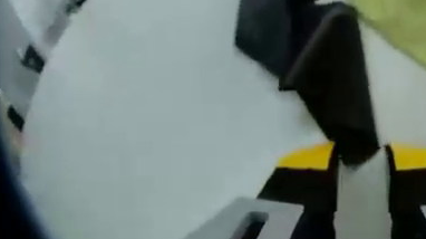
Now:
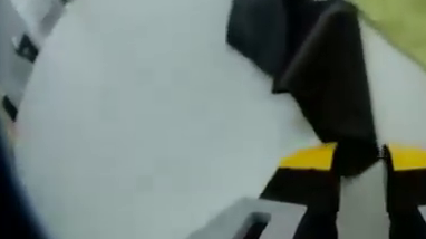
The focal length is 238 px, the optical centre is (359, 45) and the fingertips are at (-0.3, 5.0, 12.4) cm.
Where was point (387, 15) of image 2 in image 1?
[385, 15]
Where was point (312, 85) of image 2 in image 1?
[315, 87]
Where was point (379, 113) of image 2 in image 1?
[379, 110]
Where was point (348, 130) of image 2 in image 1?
[350, 123]
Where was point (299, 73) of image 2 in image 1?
[303, 72]
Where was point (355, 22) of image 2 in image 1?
[355, 25]
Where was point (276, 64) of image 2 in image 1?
[281, 65]
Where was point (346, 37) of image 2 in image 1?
[347, 39]
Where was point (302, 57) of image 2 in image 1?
[305, 58]
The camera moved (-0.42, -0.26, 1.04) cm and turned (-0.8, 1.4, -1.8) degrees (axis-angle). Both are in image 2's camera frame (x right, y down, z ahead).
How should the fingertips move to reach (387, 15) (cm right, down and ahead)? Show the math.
Same point in image 1: (385, 15)
Lens distortion: small
With the camera's turn undone = (385, 15) rotated by (0.8, -1.4, 1.8) degrees = (380, 12)
Parallax in x = 380 − 387 = -7 px, too small to triangulate
Estimated depth ≈ 17.6 cm
Right of the camera = (x − centre x) × depth ÷ focal length = (387 − 359) × 17.6 ÷ 238 = 2.1 cm
Down from the camera = (y − centre y) × depth ÷ focal length = (15 − 45) × 17.6 ÷ 238 = -2.2 cm
Offset = (right, down, depth) − fingertips = (2.1, -2.2, 17.6) − (-0.3, 5.0, 12.4) = (2.4, -7.2, 5.2) cm
Would closing now pinch that exact spot? no
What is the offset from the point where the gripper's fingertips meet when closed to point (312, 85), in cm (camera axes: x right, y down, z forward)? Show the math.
Same point in image 1: (315, 87)
Lens distortion: small
With the camera's turn undone = (315, 87) rotated by (0.8, -1.4, 1.8) degrees = (308, 82)
Parallax in x = 308 − 312 = -4 px, too small to triangulate
Estimated depth ≈ 13.1 cm
Right of the camera = (x − centre x) × depth ÷ focal length = (312 − 359) × 13.1 ÷ 238 = -2.6 cm
Down from the camera = (y − centre y) × depth ÷ focal length = (85 − 45) × 13.1 ÷ 238 = 2.2 cm
Offset = (right, down, depth) − fingertips = (-2.6, 2.2, 13.1) − (-0.3, 5.0, 12.4) = (-2.3, -2.8, 0.7) cm
Would closing now pinch that exact spot? no
